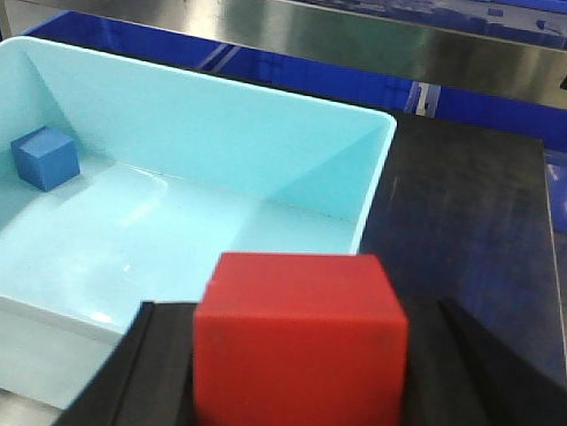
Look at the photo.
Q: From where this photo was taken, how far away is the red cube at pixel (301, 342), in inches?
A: 3.5 inches
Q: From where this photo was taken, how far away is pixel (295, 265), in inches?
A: 4.3 inches
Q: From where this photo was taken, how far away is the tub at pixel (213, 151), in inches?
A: 18.6 inches
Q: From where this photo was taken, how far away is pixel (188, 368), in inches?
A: 3.5 inches
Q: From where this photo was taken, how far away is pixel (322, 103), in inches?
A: 16.5 inches
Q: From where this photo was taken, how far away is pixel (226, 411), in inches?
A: 3.6 inches
